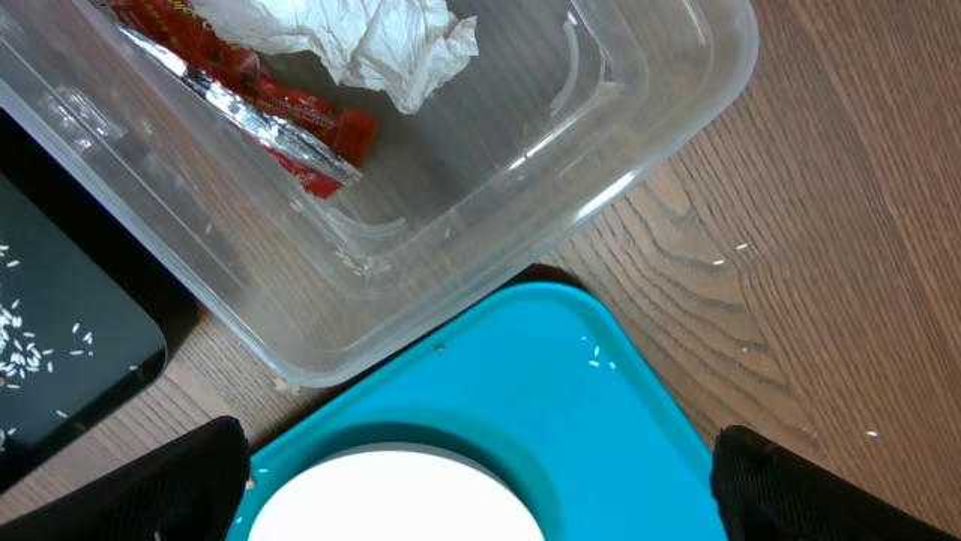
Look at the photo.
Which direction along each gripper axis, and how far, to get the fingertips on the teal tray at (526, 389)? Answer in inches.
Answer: Right: 1.0 in, down: 4.6 in, forward: 6.2 in
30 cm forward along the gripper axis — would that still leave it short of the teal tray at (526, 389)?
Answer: No
